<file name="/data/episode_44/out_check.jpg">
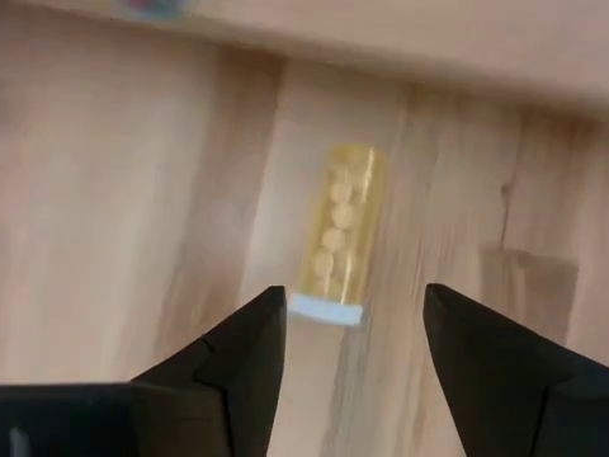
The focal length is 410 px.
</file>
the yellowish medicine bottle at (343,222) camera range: 6.4 inches
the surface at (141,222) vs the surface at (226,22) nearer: The surface at (226,22)
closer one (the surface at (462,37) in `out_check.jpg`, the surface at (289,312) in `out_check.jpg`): The surface at (462,37) in `out_check.jpg`
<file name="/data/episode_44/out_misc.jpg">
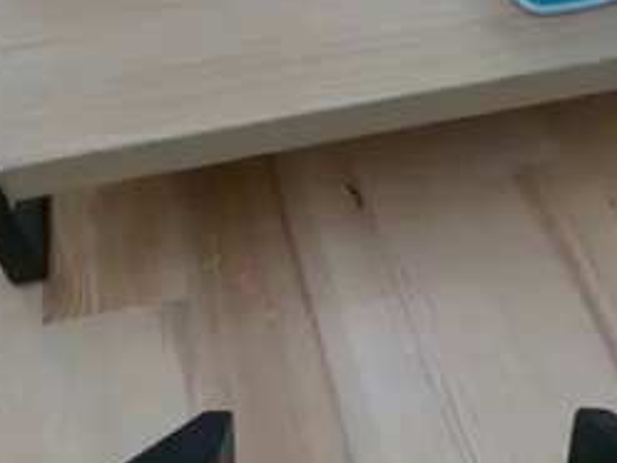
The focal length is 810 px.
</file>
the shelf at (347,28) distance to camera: 10.0 inches
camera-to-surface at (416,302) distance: 9.4 inches
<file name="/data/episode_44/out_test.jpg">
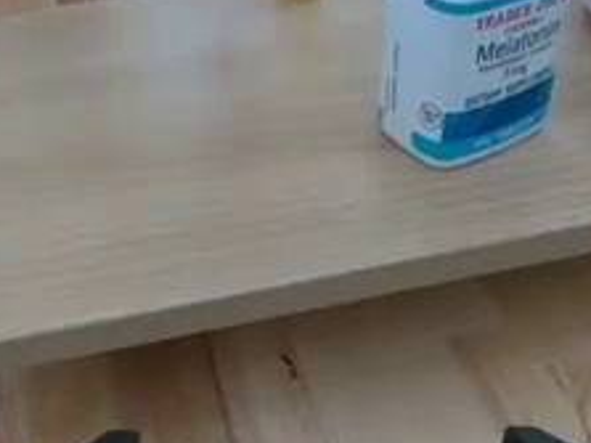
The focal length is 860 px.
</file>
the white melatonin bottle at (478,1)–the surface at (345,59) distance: 3.8 inches
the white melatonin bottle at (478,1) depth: 9.8 inches
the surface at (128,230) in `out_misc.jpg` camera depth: 10.5 inches
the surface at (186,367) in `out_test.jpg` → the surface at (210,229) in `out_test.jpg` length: 1.9 inches
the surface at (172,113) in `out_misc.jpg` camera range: 9.2 inches
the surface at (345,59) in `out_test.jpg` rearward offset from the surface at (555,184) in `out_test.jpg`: 2.5 inches
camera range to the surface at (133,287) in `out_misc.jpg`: 9.9 inches
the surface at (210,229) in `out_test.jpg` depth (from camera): 10.4 inches
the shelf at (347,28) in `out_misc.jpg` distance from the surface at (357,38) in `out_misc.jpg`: 0.2 inches
